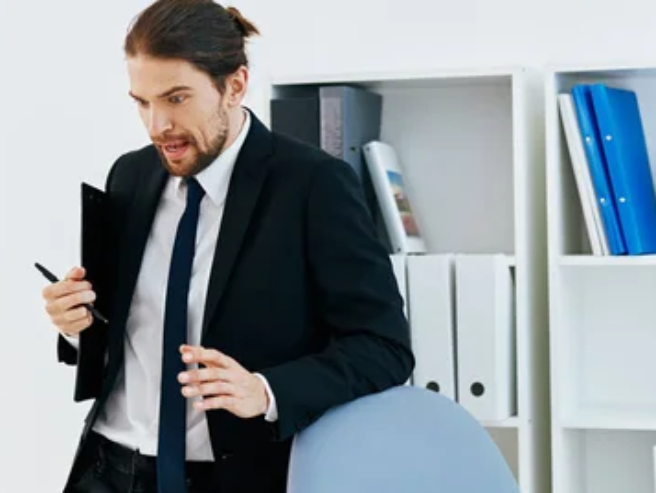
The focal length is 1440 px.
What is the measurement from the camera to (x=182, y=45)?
7.44 ft

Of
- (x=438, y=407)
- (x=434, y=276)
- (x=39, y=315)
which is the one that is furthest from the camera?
(x=39, y=315)

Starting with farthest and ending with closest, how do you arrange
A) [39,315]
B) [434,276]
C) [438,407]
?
[39,315] → [434,276] → [438,407]

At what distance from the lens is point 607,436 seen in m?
3.38

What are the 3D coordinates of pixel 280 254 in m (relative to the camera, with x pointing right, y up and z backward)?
(-0.08, -0.01, -2.29)

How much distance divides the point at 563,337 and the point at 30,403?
155cm

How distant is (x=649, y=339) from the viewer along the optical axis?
10.9 feet

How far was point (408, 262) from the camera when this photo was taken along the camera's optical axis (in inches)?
125

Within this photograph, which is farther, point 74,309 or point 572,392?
point 572,392

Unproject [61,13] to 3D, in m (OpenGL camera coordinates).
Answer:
(-0.71, 0.62, -3.89)

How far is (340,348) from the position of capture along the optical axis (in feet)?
7.36

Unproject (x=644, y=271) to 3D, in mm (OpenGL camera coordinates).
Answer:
(740, -58, -3342)

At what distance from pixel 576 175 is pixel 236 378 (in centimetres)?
129

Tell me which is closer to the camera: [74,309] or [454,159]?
[74,309]

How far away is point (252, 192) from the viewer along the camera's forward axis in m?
2.32

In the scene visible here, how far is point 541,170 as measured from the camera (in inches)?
132

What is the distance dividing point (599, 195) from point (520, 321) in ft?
1.06

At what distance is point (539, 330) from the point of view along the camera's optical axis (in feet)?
10.8

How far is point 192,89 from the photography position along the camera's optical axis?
90.2 inches

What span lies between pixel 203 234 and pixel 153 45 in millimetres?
320

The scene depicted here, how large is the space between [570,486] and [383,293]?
1124 millimetres

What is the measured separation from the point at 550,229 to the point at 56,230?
1441 mm
